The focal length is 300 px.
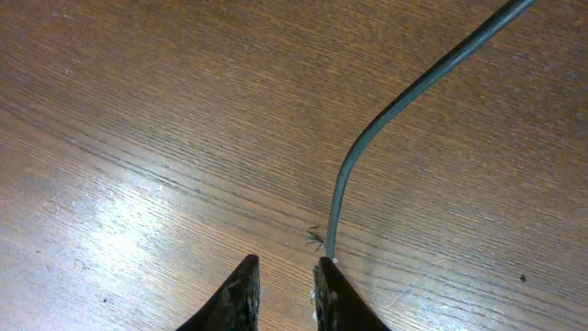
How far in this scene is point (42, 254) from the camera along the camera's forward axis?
241 mm

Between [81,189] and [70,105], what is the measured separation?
0.061 metres

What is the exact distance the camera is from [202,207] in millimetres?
195

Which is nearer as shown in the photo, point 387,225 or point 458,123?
point 458,123

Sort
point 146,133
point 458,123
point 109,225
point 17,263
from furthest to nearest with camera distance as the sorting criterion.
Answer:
point 17,263
point 109,225
point 146,133
point 458,123

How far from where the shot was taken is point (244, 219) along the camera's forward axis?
190mm

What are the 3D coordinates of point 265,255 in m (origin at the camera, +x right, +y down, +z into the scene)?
(-0.019, 0.058, 0.194)

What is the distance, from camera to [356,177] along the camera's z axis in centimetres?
16.8

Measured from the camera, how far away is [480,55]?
0.463 feet

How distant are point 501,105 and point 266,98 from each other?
119mm

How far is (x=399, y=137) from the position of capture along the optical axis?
0.518 ft

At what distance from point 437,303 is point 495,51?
141 mm

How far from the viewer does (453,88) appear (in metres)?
0.147

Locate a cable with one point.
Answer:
(367, 138)

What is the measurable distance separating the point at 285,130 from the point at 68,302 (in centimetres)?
24.3

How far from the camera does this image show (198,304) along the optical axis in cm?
21.6

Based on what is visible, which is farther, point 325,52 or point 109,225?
point 109,225

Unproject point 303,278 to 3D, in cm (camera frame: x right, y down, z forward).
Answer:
(0.6, 7.2, 19.1)
